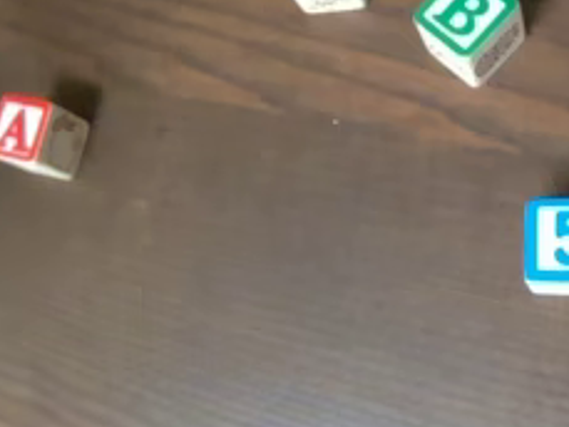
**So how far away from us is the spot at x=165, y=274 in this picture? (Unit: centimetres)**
35.9 cm

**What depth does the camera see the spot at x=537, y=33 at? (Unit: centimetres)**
32.2 cm

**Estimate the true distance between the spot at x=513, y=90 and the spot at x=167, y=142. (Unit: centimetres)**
15.5 cm

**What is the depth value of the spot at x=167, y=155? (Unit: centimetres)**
37.3 cm

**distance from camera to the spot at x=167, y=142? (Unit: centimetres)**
37.5 cm

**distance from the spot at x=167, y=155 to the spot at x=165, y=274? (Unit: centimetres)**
5.5 cm

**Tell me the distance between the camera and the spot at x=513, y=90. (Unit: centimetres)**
32.0 cm

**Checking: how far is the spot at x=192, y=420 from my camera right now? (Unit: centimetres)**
33.9 cm

